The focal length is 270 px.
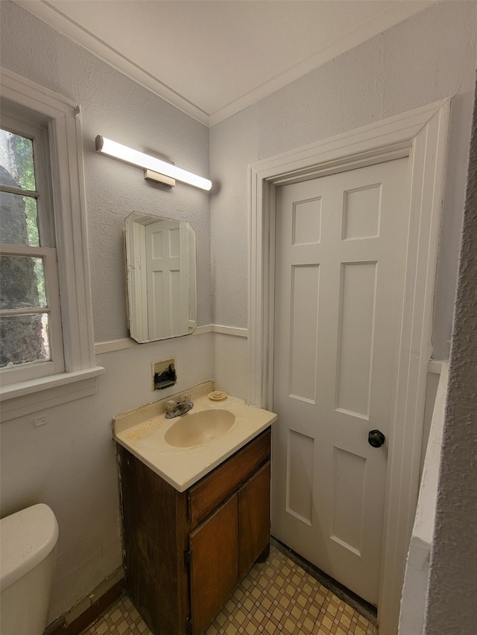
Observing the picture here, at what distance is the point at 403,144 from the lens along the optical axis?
3.15 ft

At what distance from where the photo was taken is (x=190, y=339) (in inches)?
59.9

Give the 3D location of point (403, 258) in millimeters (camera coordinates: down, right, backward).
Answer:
(-217, 608, -997)

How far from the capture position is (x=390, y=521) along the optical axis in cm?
108

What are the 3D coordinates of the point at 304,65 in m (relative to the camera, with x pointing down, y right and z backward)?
(-1.04, 0.27, -1.12)

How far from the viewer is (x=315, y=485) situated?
1.36m

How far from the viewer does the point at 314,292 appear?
1.29m

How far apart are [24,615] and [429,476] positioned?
3.95 ft

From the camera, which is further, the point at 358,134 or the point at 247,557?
the point at 247,557

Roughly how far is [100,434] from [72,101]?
1315 millimetres

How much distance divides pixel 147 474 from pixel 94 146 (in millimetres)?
1330

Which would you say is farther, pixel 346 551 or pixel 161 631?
pixel 346 551

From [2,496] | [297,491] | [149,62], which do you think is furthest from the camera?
[297,491]

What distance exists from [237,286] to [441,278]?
0.90 m

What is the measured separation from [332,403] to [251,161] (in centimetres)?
125

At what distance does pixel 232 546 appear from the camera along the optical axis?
1.16 m

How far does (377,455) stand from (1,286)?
1.60 metres

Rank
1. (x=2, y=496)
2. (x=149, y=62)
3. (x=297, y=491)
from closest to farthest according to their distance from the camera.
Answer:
1. (x=2, y=496)
2. (x=149, y=62)
3. (x=297, y=491)

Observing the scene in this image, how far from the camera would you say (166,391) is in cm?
142

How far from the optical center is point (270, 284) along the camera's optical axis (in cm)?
141

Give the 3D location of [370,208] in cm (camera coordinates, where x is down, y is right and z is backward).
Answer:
(-45, 54, -111)

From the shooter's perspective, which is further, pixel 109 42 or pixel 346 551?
pixel 346 551

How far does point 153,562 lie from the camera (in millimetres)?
1083
